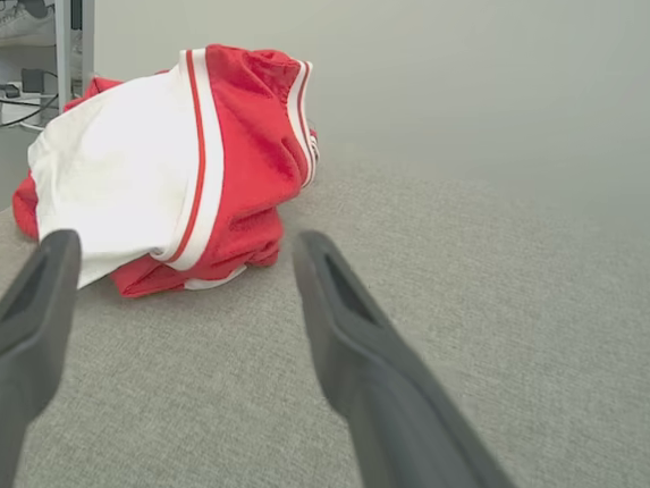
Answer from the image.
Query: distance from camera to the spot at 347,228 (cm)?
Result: 39.3 centimetres
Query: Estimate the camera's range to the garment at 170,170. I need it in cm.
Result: 28.4 centimetres
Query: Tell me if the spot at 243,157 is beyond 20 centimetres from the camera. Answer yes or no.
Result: yes
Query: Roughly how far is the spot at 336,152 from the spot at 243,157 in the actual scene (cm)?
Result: 22.4 centimetres
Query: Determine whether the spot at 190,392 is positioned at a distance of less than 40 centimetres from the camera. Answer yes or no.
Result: yes
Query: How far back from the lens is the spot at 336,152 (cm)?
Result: 51.2 centimetres
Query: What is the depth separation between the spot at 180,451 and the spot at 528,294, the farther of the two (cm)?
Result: 13.4 centimetres
